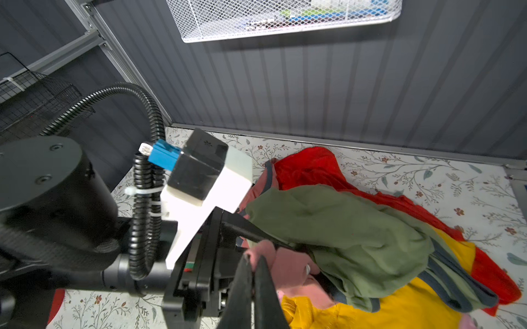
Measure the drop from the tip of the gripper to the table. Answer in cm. about 36.5 centimetres
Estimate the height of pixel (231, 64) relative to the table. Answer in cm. about 23.6 centimetres
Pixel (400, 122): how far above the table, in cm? about 6.7 centimetres
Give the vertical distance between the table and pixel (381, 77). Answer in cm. about 19.0 centimetres
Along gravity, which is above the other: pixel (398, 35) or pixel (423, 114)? pixel (398, 35)
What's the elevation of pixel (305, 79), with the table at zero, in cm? about 18.8 centimetres
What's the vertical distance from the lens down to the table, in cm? about 46.6 centimetres
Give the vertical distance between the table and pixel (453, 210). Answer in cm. about 0.0 centimetres
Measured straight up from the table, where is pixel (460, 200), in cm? about 0.0 centimetres
